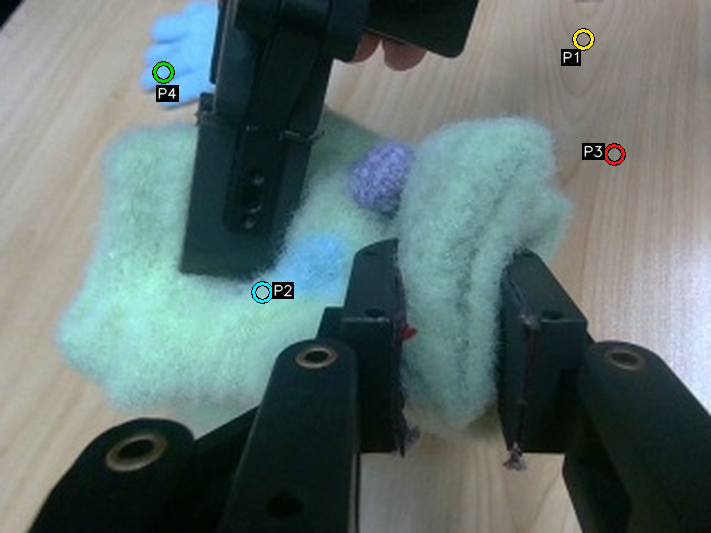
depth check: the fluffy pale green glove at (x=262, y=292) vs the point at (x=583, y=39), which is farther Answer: I think the point at (x=583, y=39).
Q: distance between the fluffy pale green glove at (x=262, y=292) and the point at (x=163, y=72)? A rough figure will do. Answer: ~10 in
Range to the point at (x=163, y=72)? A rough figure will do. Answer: About 12 in.
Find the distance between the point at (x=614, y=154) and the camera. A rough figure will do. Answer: Around 7 in.
